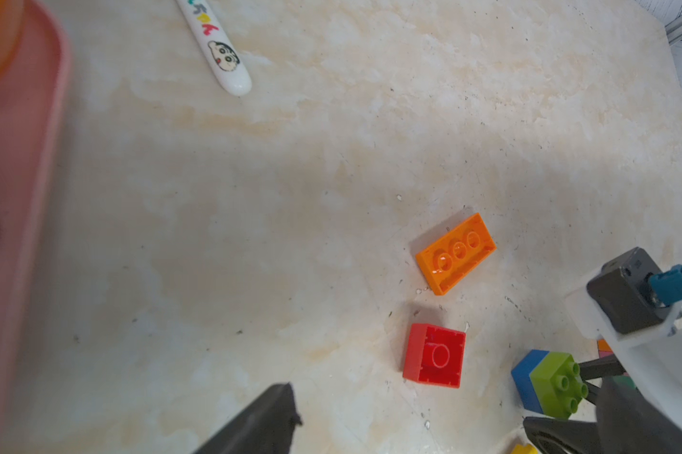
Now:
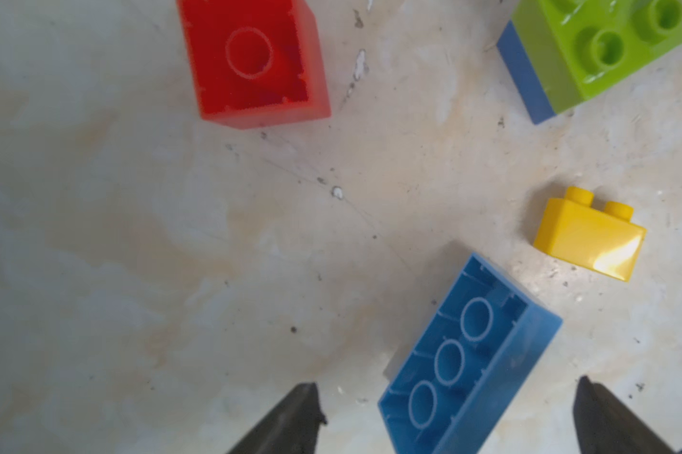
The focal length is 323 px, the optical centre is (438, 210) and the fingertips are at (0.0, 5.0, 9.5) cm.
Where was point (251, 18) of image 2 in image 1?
[445, 342]
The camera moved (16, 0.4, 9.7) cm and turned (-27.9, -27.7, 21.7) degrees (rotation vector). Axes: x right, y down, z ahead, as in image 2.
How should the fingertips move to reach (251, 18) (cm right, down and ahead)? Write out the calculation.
Match in image 1: (445, 342)
Lens distortion: small
Corrected for the turn = (445, 342) rotated by (27.9, 27.7, -21.7) degrees = (634, 140)
Parallax in x = 634 - 251 = 383 px
Pixels from centre = 634 - 438 = 196 px
Depth = (focal length * move right - pixels from centre * move ahead) / parallax = (323 * 16 - 196 * 9.7) / 383 = (5168 - 1901.2) / 383 = 3266.8 / 383 = 8.5 cm
Right of the camera ≈ -5.0 cm
Down from the camera ≈ -4.8 cm
From the fingertips = (right, down, depth) - fingertips = (-5.0, -4.8, 8.5) - (0.0, 5.0, 9.5) = (-5.0, -9.8, -1.0) cm
Would the fingertips close on that exact spot? no
